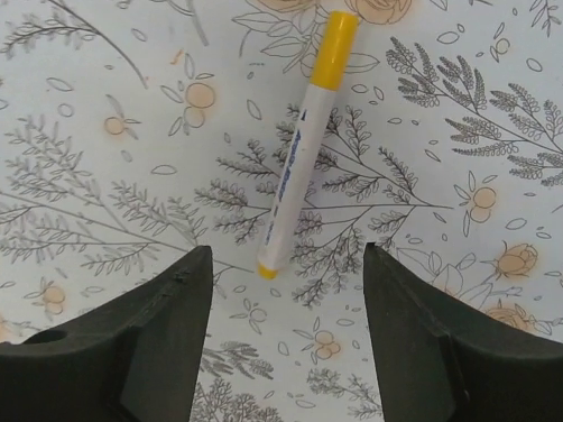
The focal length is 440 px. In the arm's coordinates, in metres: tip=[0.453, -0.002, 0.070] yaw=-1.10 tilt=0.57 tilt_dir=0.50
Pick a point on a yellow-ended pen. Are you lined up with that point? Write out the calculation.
Yellow-ended pen: pixel (277, 238)
Where the gripper would land: (291, 204)
Error right in the image ≈ -0.007 m
Error up in the image ≈ -0.016 m
Image right, in the arm's axes = (cos(yaw), sin(yaw)) = (cos(-1.10), sin(-1.10)) = (0.454, -0.891)
Image up, in the arm's axes = (-sin(yaw), cos(yaw)) = (0.891, 0.454)
Move = error right · image right + error up · image up = -0.007 · (0.454, -0.891) + (-0.016) · (0.891, 0.454) = (-0.017, -0.001) m
Goal = tip + move = (0.453, -0.002) + (-0.017, -0.001) = (0.436, -0.003) m
Length of the move = √((-0.017)² + (-0.001)²) = 0.017 m
Lined up (within 0.02 m)? 0.017 < 0.02, so yes
